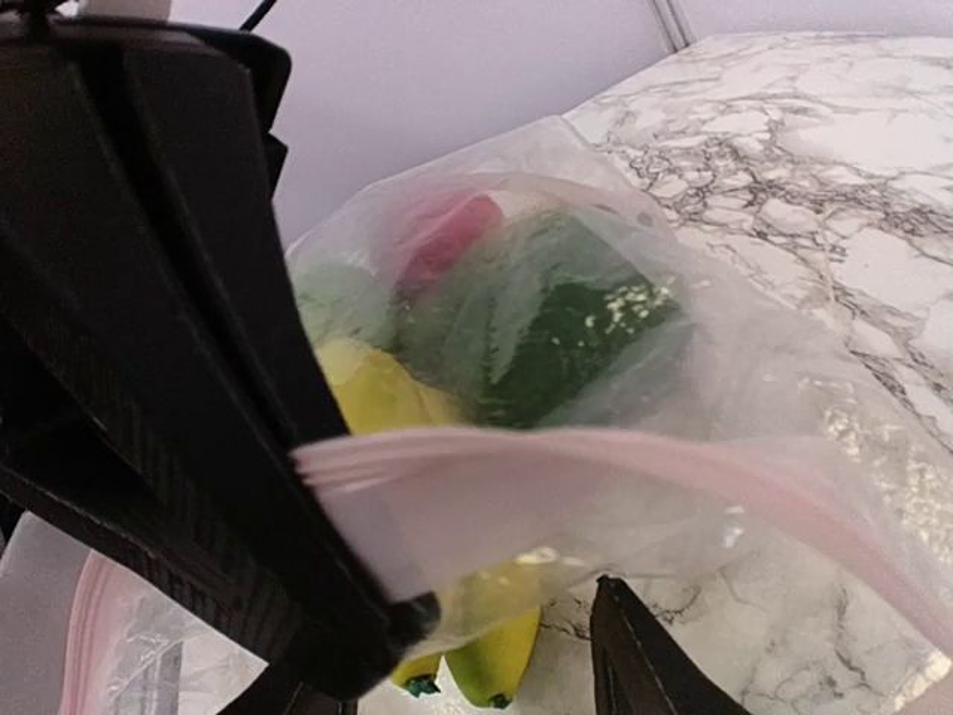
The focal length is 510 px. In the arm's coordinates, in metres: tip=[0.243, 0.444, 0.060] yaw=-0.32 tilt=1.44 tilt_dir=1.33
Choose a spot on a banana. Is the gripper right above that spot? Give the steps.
Banana: at (487, 669)
Where the gripper would land: (568, 679)
Error right in the picture ≈ -0.015 m
Error up in the picture ≈ 0.000 m
Picture right, in the arm's axes = (cos(yaw), sin(yaw)) = (cos(-0.32), sin(-0.32)) = (0.949, -0.315)
Picture up, in the arm's axes = (-sin(yaw), cos(yaw)) = (0.315, 0.949)
Move = error right × picture right + error up × picture up = -0.015 × (0.949, -0.315) + 0.000 × (0.315, 0.949) = (-0.014, 0.005) m
Goal = tip + move = (0.243, 0.444) + (-0.014, 0.005) = (0.229, 0.449) m
Distance to move = √((-0.014)² + 0.005²) = 0.015 m
Lined up (within 0.02 m)? 0.015 < 0.02, so yes
